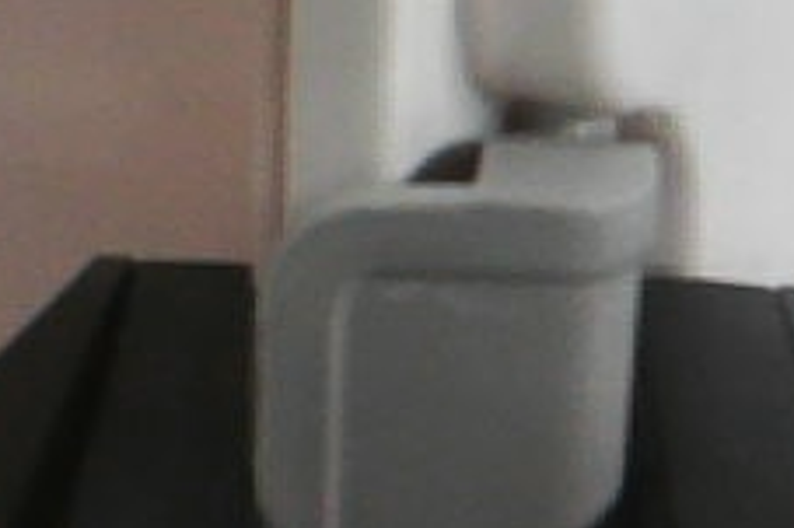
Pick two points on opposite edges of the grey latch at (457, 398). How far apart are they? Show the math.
True size ≈ 2.0 cm
Edge pixels: (264, 391), (627, 405)
Size in pixels = sqrt((627 - 264)^2 + (405 - 391)^2) = 363 px
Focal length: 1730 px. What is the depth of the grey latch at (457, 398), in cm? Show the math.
Depth = focal length * true size / size in pixels = 1730 * 2.0 / 363 = 9.5 cm
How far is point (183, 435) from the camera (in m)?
0.093
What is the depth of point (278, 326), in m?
0.098
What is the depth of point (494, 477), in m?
0.094
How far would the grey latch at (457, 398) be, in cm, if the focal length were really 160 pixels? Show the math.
Depth = focal length * true size / size in pixels = 160 * 2.0 / 363 = 0.9 cm
